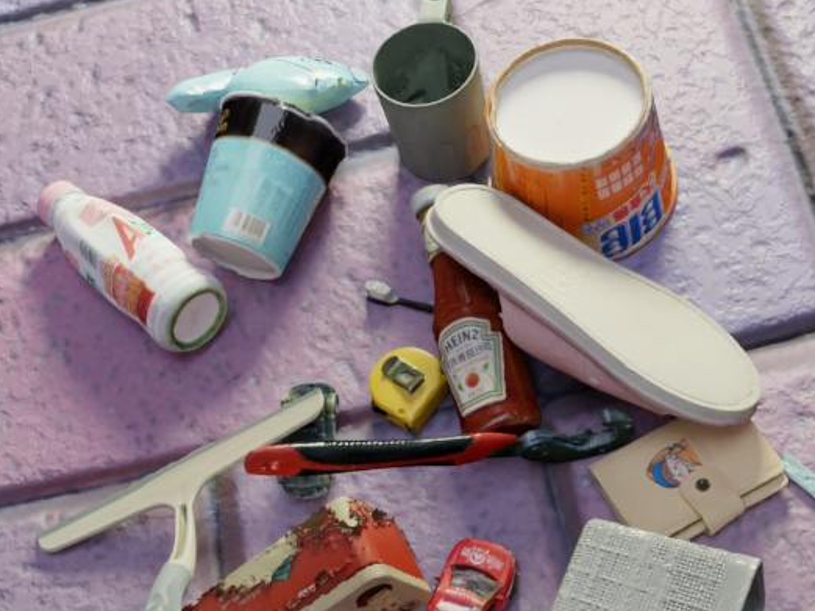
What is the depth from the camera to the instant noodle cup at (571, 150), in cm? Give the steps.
Opposite edges: (606, 42), (606, 257)
True size parallel to the image plane ≈ 16.2 cm
Size in the image = 257 - 42 = 215 px
Focal length ≈ 1430 px
Distance = focal length * true size / size in the image = 1430 * 16.2 / 215 = 107.7 cm
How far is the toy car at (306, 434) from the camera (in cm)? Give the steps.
Opposite edges: (311, 382), (304, 501)
True size parallel to the image plane ≈ 8.7 cm
Size in the image = sqrt((311 - 304)^2 + (501 - 382)^2) = 119 px
Distance = focal length * true size / size in the image = 1430 * 8.7 / 119 = 104.5 cm
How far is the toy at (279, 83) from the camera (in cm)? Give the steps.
Opposite edges: (176, 85), (366, 86)
True size parallel to the image plane ≈ 15.8 cm
Size in the image = sqrt((366 - 176)^2 + (86 - 85)^2) = 190 px
Distance = focal length * true size / size in the image = 1430 * 15.8 / 190 = 118.9 cm
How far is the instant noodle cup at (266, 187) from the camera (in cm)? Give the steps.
Opposite edges: (291, 104), (228, 270)
True size parallel to the image plane ≈ 14.0 cm
Size in the image = sqrt((291 - 228)^2 + (270 - 104)^2) = 178 px
Distance = focal length * true size / size in the image = 1430 * 14.0 / 178 = 112.5 cm
